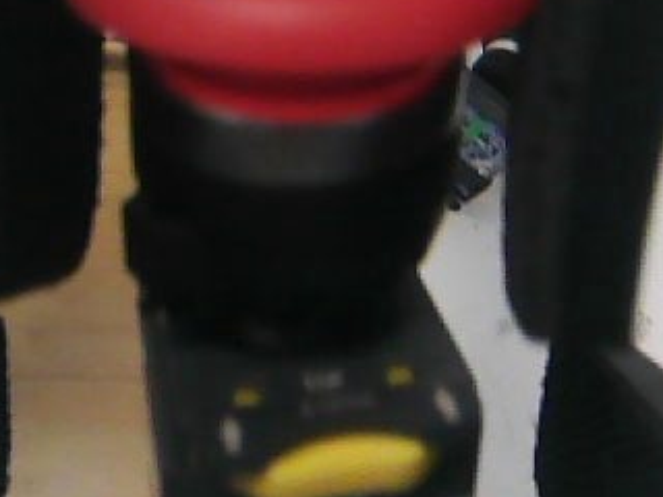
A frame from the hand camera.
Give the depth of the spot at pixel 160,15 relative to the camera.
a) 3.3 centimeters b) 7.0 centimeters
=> b) 7.0 centimeters
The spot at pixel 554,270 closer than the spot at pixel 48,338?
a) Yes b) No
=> a) Yes
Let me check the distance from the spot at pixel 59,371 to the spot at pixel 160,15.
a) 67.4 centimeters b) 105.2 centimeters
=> b) 105.2 centimeters
